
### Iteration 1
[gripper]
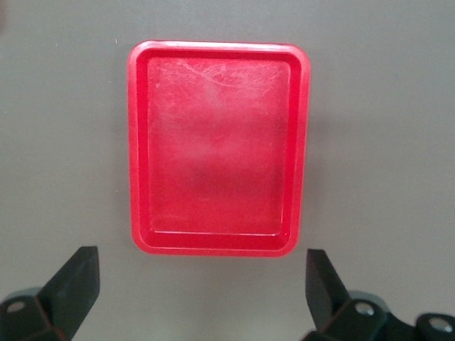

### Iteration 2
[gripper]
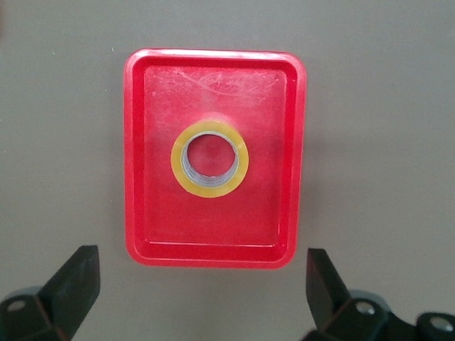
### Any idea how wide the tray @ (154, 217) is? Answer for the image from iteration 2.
Edge to edge, the tray @ (154, 217) spans 26.4 centimeters.

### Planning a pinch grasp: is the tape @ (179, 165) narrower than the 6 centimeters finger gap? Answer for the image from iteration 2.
No

